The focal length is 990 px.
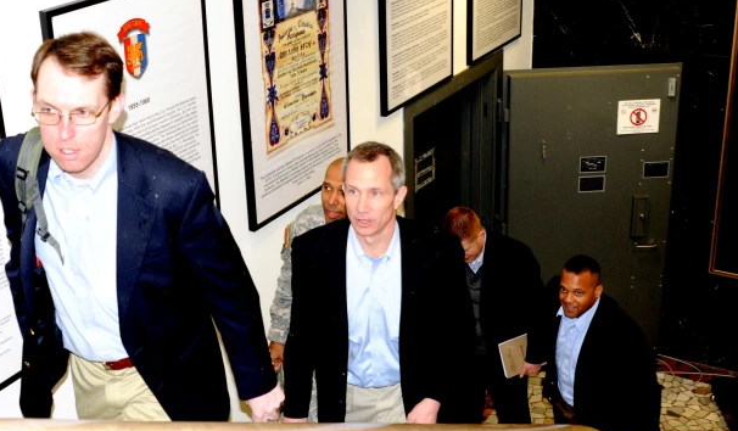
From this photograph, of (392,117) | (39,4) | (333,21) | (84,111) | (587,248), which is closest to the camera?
(84,111)

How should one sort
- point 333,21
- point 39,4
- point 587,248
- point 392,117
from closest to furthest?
1. point 39,4
2. point 333,21
3. point 392,117
4. point 587,248

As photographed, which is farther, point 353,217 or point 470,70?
point 470,70

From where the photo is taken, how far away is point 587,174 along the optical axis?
702cm

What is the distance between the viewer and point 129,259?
255 cm

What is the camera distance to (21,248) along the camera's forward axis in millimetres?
2561

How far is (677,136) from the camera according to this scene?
6.95 metres

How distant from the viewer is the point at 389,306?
11.8 feet

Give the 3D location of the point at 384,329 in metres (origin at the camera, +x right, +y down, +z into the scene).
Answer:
(0.06, 0.42, 3.62)

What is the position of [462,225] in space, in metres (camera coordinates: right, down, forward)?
(0.47, 0.05, 5.01)

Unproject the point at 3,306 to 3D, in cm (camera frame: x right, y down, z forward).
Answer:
(-120, 30, 324)

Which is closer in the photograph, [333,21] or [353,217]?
[353,217]

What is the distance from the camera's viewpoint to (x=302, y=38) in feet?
15.4

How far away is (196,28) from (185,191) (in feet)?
5.01

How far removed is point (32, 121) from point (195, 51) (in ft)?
2.89

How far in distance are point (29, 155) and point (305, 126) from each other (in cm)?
238

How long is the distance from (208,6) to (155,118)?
572mm

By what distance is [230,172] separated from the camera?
4335 millimetres

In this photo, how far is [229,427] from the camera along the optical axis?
3.43 feet

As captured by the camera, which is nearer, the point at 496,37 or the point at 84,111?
the point at 84,111

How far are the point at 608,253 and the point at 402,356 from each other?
155 inches

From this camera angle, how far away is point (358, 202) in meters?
3.44

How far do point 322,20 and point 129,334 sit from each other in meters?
2.60
